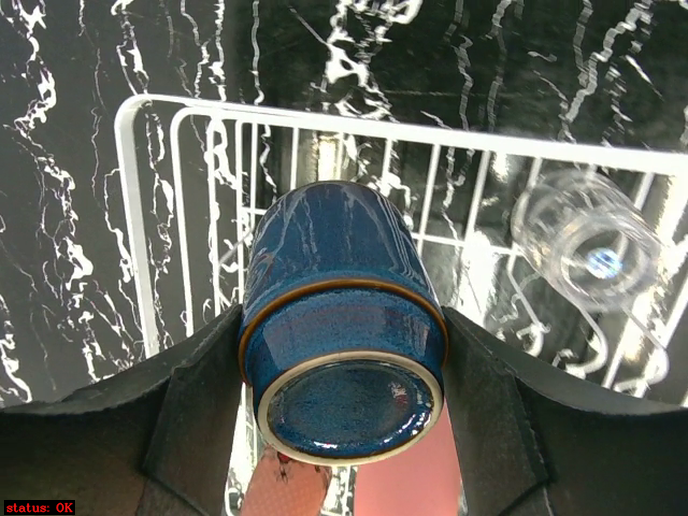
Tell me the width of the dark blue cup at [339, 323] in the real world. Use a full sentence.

A grasp on the dark blue cup at [339, 323] requires a jaw opening of about 5.6 cm.

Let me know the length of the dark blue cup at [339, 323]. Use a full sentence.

The actual length of the dark blue cup at [339, 323] is close to 9.4 cm.

